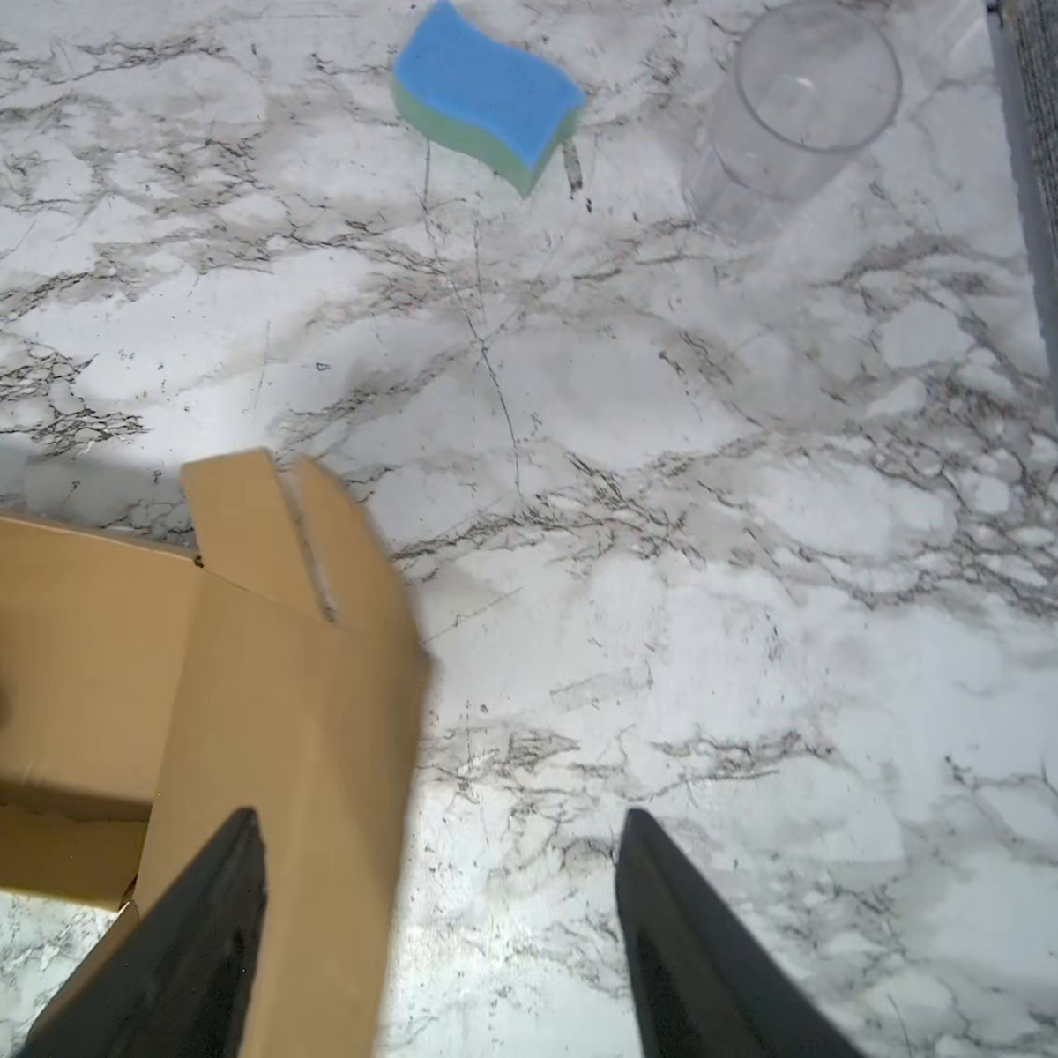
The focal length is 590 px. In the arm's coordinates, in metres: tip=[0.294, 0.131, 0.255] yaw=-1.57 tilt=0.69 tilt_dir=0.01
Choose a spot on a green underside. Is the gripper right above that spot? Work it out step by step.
Green underside: pixel (457, 134)
Going straight down, the gripper lands at: (446, 707)
Offset right in the image ≈ 0.009 m
Offset up in the image ≈ 0.328 m
Image right, in the arm's axes = (cos(yaw), sin(yaw)) = (cos(-1.57), sin(-1.57)) = (0.001, -1.000)
Image up, in the arm's axes = (-sin(yaw), cos(yaw)) = (1.000, 0.001)
Move = offset right × image right + offset up × image up = 0.009 × (0.001, -1.000) + 0.328 × (1.000, 0.001) = (0.328, -0.009) m
Goal = tip + move = (0.294, 0.131) + (0.328, -0.009) = (0.622, 0.122) m
Distance to move = √(0.328² + (-0.009)²) = 0.328 m
Lined up (within 0.02 m)? 0.328 ≥ 0.02, so no
